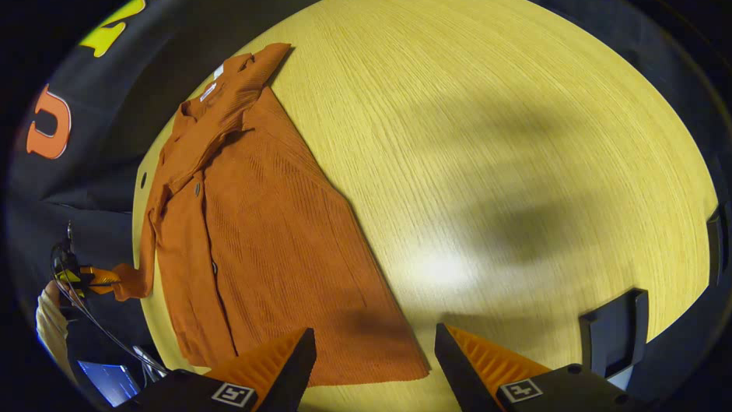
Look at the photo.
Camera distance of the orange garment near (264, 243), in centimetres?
About 22.4 centimetres
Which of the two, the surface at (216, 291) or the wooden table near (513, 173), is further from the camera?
The surface at (216, 291)
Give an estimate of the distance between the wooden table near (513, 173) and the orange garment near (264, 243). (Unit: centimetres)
About 22.2 centimetres
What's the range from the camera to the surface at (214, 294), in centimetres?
About 24.4 centimetres
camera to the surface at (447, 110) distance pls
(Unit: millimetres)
About 182 millimetres
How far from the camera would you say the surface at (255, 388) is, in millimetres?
About 64 millimetres
